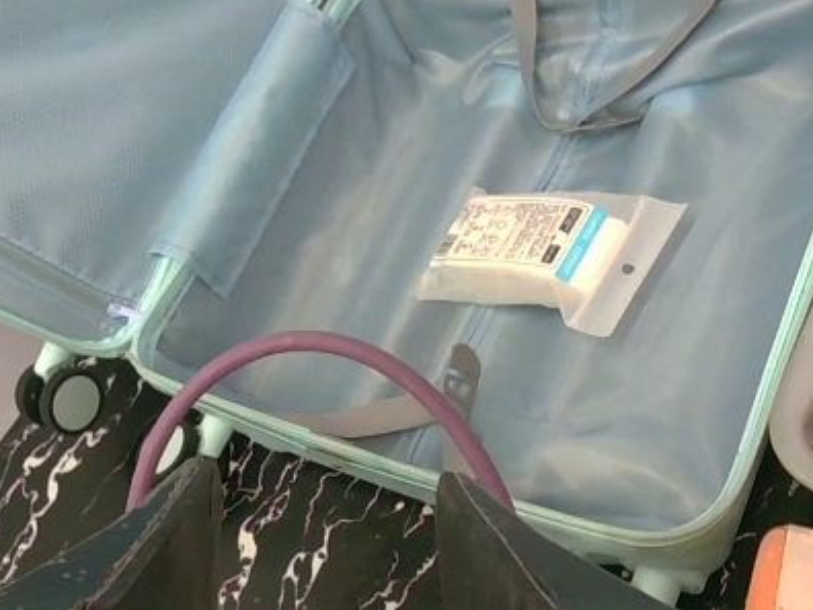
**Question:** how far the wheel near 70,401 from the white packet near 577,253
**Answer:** It comes to 40.1 cm.

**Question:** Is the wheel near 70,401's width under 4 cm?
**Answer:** No.

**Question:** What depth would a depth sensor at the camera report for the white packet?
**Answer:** Roughly 51.8 cm from the viewpoint.

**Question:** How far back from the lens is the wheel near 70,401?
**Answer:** About 64.4 cm from the camera.

